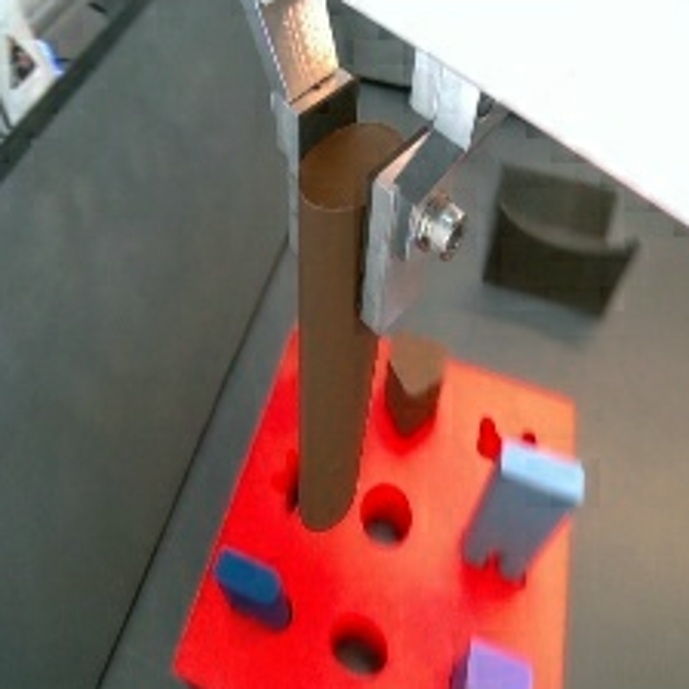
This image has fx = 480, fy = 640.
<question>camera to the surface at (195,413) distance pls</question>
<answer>approx. 413 millimeters</answer>
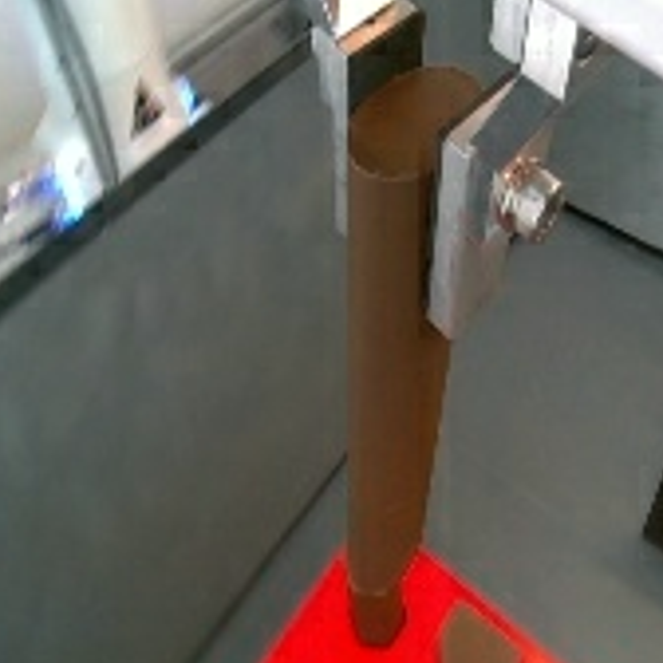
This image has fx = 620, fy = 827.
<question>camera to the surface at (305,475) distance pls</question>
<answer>approx. 474 millimeters</answer>
